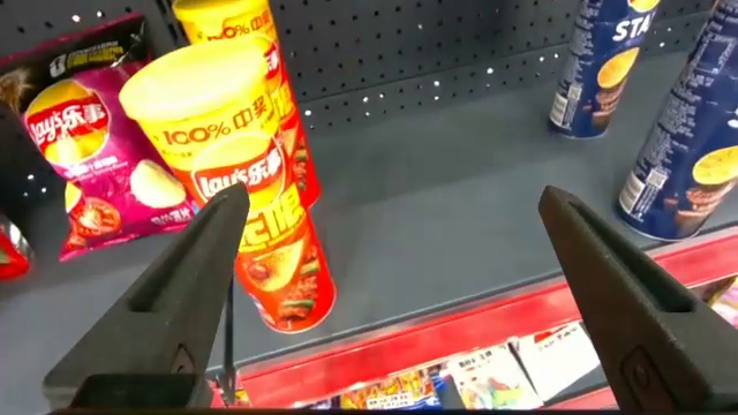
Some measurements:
estimated depth of point 95,196	358 mm
measured depth of the purple chip bag at 93,137	347 mm
point 233,78 camera range	169 mm
point 556,103 or point 486,369 farther away	Point 486,369
which nearer point 459,294 or point 506,383	Point 459,294
point 688,187 observed depth	287 mm
